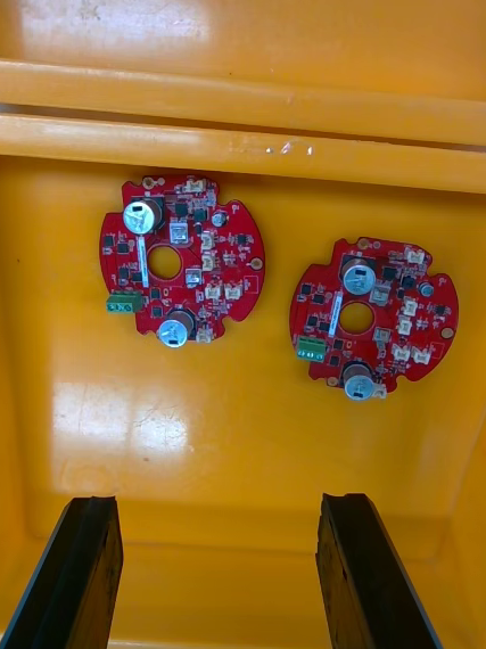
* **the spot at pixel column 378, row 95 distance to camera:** 0.161 meters.
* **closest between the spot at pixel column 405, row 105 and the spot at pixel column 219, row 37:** The spot at pixel column 405, row 105.
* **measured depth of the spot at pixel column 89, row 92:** 0.153 meters.
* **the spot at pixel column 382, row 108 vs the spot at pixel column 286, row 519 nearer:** The spot at pixel column 382, row 108.
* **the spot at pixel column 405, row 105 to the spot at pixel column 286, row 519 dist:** 0.275 meters.
